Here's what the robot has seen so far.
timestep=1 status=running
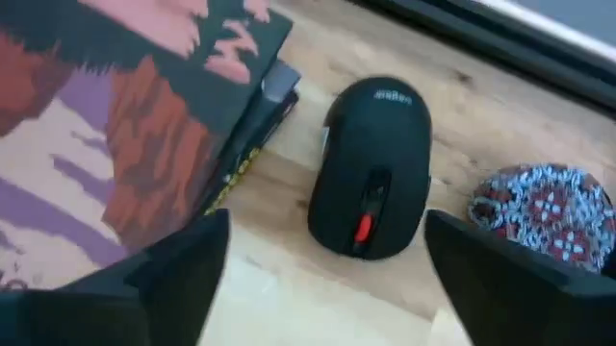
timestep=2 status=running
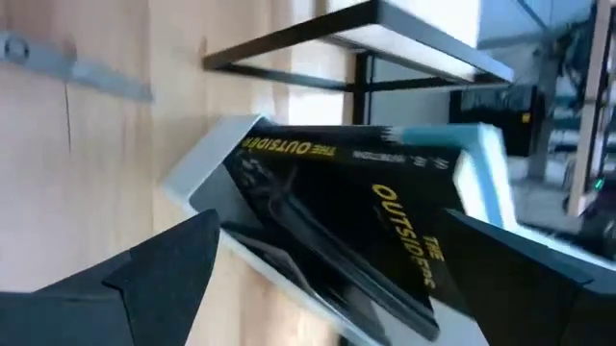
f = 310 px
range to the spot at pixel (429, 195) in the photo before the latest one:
19.3cm.
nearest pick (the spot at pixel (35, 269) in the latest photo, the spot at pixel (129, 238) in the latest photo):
The spot at pixel (35, 269) in the latest photo.
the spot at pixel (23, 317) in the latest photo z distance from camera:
4.0cm.
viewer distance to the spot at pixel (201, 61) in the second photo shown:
26.4cm.
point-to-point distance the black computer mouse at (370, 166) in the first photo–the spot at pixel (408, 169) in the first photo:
2.0cm.
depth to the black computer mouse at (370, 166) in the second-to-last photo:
16.1cm.
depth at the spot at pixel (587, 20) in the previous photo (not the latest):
19.1cm.
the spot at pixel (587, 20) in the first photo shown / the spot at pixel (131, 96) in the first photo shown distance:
27.0cm.
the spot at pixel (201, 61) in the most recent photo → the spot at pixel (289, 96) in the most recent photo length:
10.1cm.
